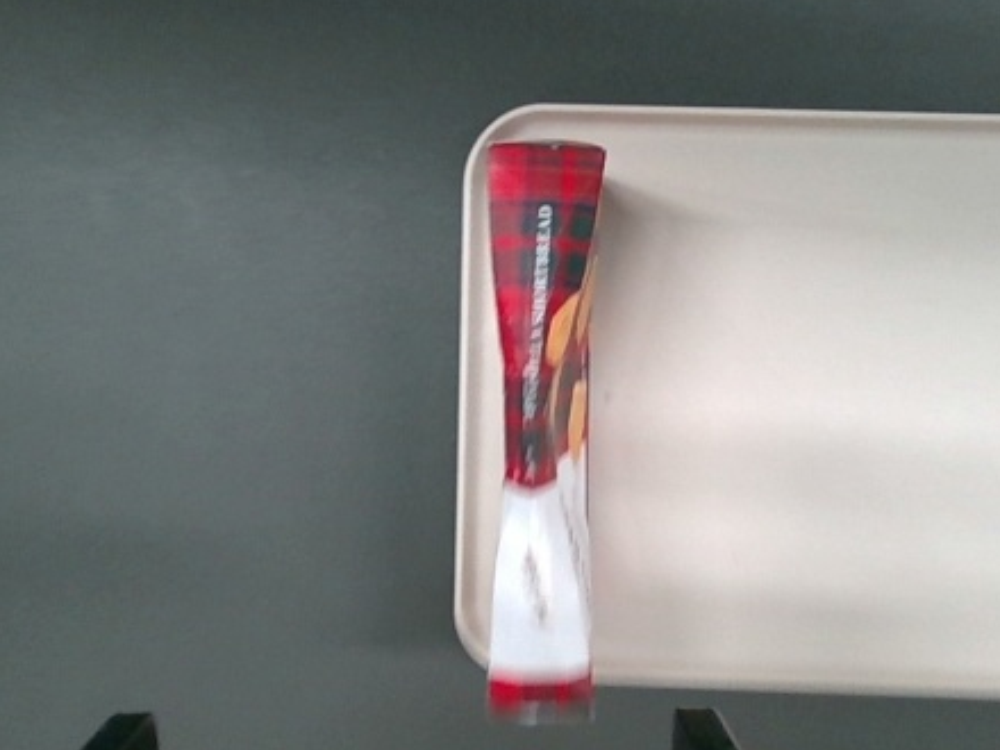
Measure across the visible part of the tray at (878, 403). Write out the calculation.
Physical size ≈ 26.5 cm
Edges: (824, 114), (824, 692)
Size in the image = 692 - 114 = 578 px
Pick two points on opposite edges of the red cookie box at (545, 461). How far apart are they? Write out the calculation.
Physical size ≈ 19.8 cm
Edges: (545, 144), (545, 707)
Size in the image = 707 - 144 = 563 px
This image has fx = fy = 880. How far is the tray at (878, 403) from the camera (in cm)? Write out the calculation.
Depth = focal length * physical size / size in the image = 880 * 26.5 / 578 = 40.3 cm
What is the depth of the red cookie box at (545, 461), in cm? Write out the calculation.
Depth = focal length * physical size / size in the image = 880 * 19.8 / 563 = 30.9 cm
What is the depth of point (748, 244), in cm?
39.0
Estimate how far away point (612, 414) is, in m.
0.405
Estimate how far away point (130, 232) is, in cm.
40.4
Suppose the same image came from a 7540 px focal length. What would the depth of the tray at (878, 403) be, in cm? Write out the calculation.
Depth = focal length * physical size / size in the image = 7540 * 26.5 / 578 = 345.7 cm
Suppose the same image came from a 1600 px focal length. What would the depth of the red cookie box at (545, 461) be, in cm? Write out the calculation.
Depth = focal length * physical size / size in the image = 1600 * 19.8 / 563 = 56.3 cm
